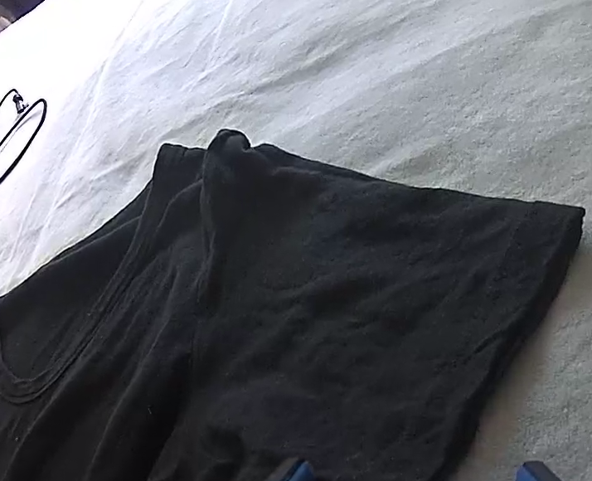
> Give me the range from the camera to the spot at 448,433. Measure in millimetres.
156
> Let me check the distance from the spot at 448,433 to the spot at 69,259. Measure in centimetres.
27.5
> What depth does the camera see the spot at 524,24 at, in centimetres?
25.0
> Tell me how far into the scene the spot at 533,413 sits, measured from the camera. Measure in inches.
6.0
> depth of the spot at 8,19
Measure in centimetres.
230.4
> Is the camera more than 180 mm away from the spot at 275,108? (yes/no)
Yes.
